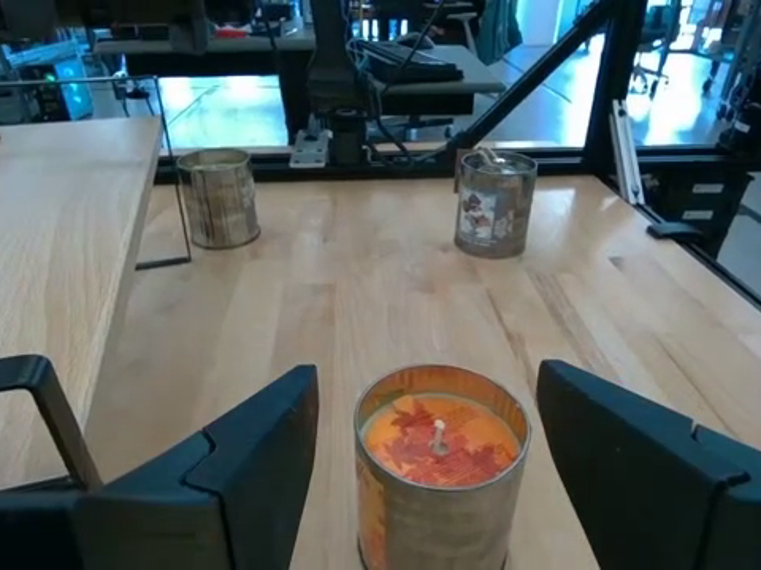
Determine how far the end effector tips are from the orange candle tin located at 439,452. Use millimetres.

133 millimetres

